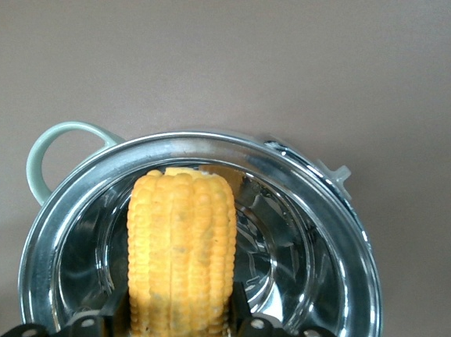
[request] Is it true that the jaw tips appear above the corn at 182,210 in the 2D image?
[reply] No.
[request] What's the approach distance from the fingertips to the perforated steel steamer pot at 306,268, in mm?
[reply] Close to 60 mm.
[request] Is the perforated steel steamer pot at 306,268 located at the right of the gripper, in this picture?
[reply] Yes
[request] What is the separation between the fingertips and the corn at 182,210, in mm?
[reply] Something like 59 mm.
